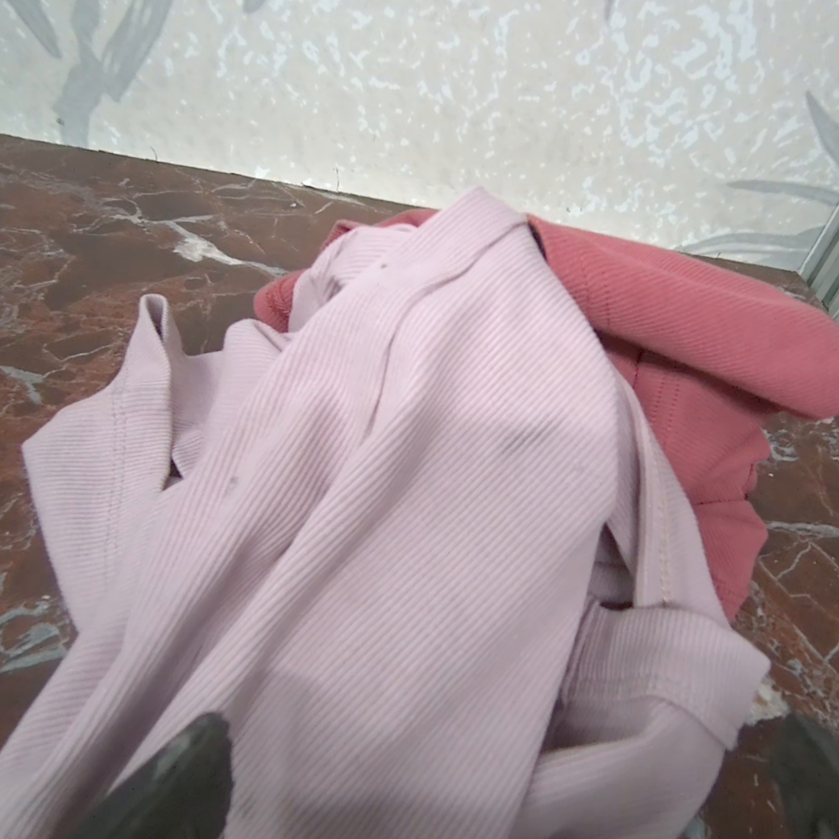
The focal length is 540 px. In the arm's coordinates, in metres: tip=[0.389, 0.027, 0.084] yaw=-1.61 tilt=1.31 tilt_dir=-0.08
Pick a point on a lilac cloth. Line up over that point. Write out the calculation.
Lilac cloth: at (369, 528)
Going straight down, the gripper lands at: (468, 792)
Error right in the image ≈ -0.027 m
Error up in the image ≈ 0.039 m
Image right, in the arm's axes = (cos(yaw), sin(yaw)) = (cos(-1.61), sin(-1.61)) = (-0.039, -0.999)
Image up, in the arm's axes = (-sin(yaw), cos(yaw)) = (0.999, -0.039)
Move = error right · image right + error up · image up = -0.027 · (-0.039, -0.999) + 0.039 · (0.999, -0.039) = (0.040, 0.025) m
Target = tip + move = (0.389, 0.027) + (0.040, 0.025) = (0.429, 0.052) m
Distance to move = √(0.040² + 0.025²) = 0.047 m
Lined up to begin with (within 0.02 m)? 0.047 ≥ 0.02, so no
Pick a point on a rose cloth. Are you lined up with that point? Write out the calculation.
Rose cloth: at (706, 334)
Going straight down, the gripper lands at: (468, 792)
Error right in the image ≈ 0.066 m
Error up in the image ≈ 0.108 m
Image right, in the arm's axes = (cos(yaw), sin(yaw)) = (cos(-1.61), sin(-1.61)) = (-0.039, -0.999)
Image up, in the arm's axes = (-sin(yaw), cos(yaw)) = (0.999, -0.039)
Move = error right · image right + error up · image up = 0.066 · (-0.039, -0.999) + 0.108 · (0.999, -0.039) = (0.105, -0.070) m
Target = tip + move = (0.389, 0.027) + (0.105, -0.070) = (0.494, -0.043) m
Distance to move = √(0.105² + (-0.070)²) = 0.126 m
Lined up (within 0.02 m)? 0.126 ≥ 0.02, so no
